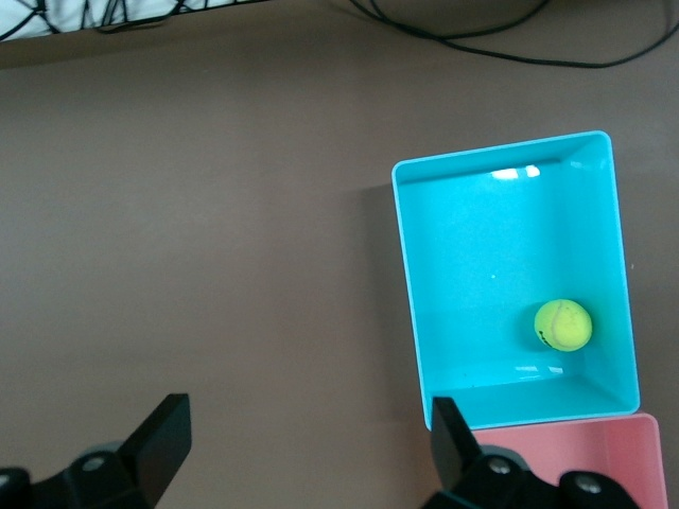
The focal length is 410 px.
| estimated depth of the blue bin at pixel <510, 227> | 55.9 centimetres |
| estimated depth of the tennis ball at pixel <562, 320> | 50.3 centimetres |
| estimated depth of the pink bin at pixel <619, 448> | 53.4 centimetres |
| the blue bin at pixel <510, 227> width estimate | 25.6 centimetres |
